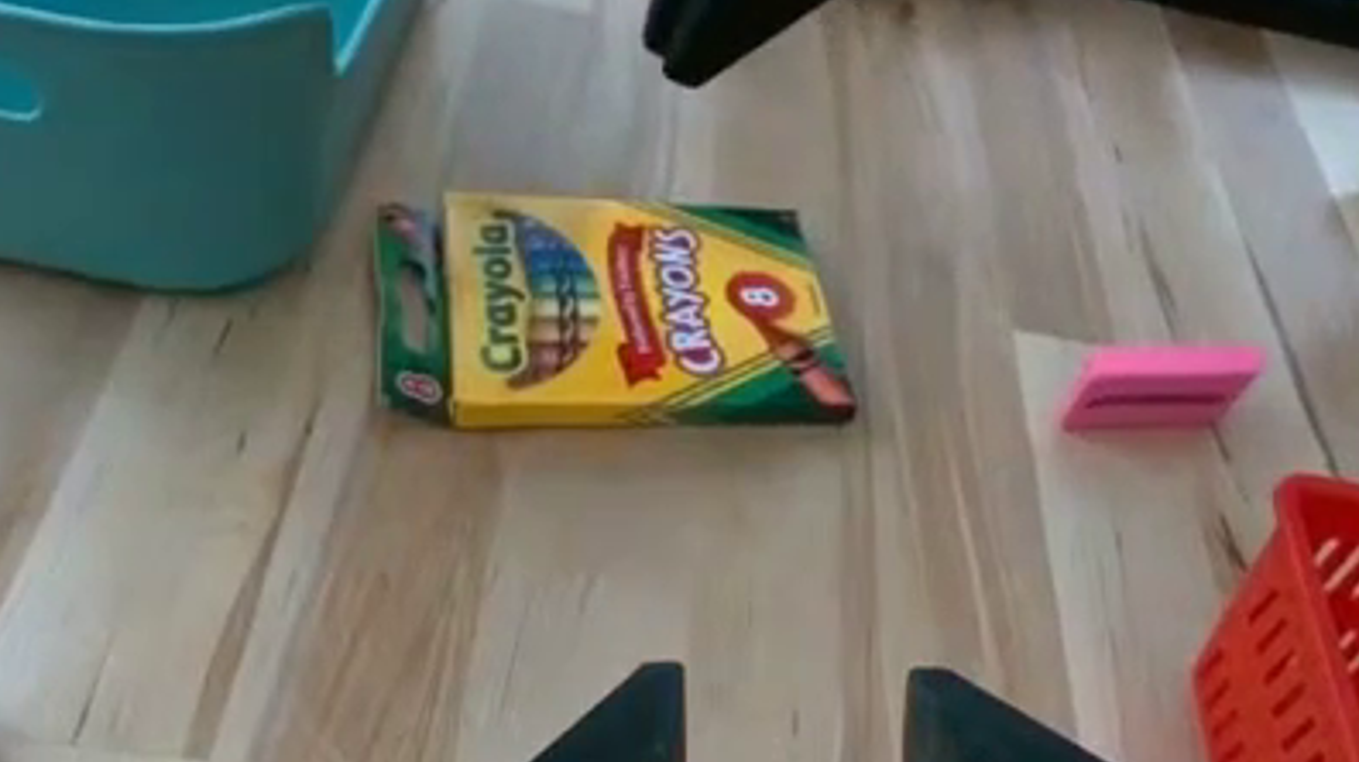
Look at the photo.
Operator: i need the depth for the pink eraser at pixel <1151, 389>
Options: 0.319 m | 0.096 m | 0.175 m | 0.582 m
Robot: 0.319 m
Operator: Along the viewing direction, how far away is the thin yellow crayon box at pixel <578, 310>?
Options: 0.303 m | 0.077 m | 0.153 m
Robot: 0.303 m
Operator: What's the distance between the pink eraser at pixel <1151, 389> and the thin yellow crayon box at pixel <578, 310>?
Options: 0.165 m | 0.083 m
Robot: 0.165 m
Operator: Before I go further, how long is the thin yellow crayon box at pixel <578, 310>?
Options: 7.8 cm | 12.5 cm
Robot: 12.5 cm
